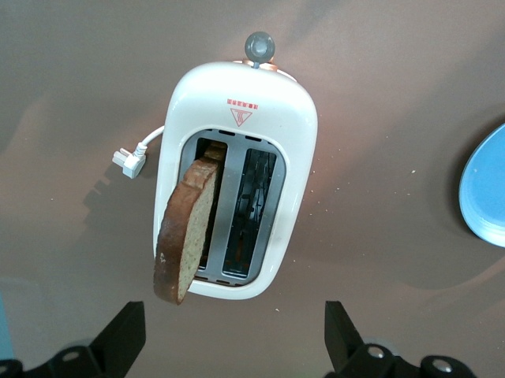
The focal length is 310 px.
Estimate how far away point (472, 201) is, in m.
0.419
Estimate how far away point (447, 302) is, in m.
0.495
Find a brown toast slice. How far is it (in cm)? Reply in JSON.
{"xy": [183, 236], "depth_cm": 20.6}
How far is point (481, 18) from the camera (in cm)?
34.8
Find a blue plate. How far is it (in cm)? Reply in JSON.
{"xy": [483, 180], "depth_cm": 41.1}
